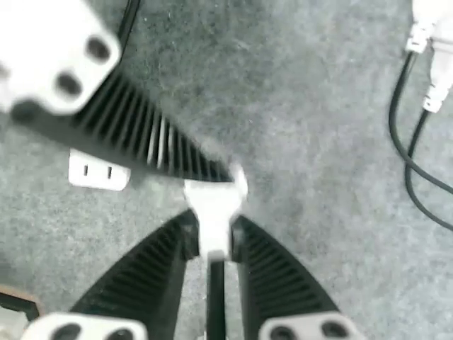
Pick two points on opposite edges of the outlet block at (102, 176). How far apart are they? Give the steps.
Actual size ≈ 3.2 cm
Endpoints: (69, 165), (125, 185)
Apparent size = sqrt((125 - 69)^2 + (185 - 165)^2) = 59 px
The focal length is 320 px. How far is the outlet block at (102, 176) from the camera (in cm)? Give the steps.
Depth = focal length * actual size / apparent size = 320 * 3.2 / 59 = 17.4 cm
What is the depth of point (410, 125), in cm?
22.4
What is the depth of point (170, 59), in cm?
18.8
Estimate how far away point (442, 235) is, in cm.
26.1
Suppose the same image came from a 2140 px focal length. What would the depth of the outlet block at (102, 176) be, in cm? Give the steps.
Depth = focal length * actual size / apparent size = 2140 * 3.2 / 59 = 116.1 cm
